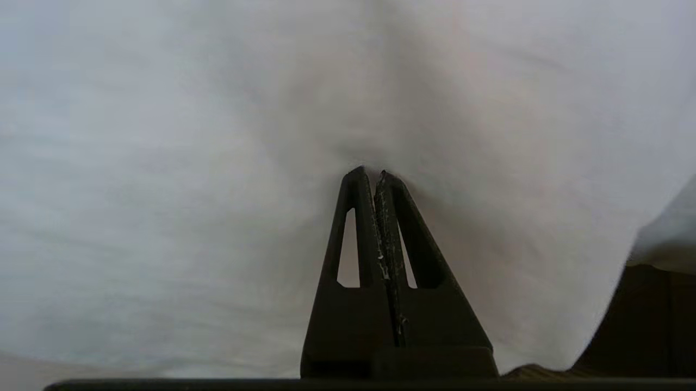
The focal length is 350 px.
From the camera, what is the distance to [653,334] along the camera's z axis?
26.29 inches

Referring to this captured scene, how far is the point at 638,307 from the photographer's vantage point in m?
0.691

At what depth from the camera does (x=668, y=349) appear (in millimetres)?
649

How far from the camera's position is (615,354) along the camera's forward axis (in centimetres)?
64.9

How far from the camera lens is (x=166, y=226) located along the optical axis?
0.446 feet
